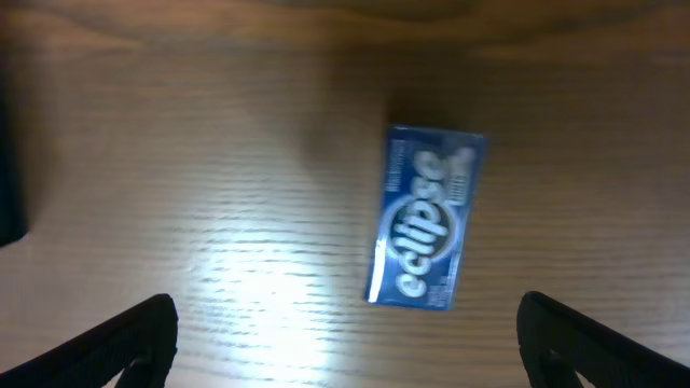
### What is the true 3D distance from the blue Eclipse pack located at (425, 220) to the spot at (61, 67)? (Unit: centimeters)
17.0 centimeters.

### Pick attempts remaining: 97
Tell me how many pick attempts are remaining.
There are 97 pick attempts remaining.

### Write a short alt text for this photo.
A small blue Eclipse pack lies on a brown wooden surface, with dark gripper tips in the lower corners.

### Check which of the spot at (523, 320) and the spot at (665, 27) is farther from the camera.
The spot at (665, 27).

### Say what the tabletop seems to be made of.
It seems to be made of brown wood with a visible grain.

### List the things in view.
Blue Eclipse pack, wooden surface, dark gripper tips, dark object at left edge

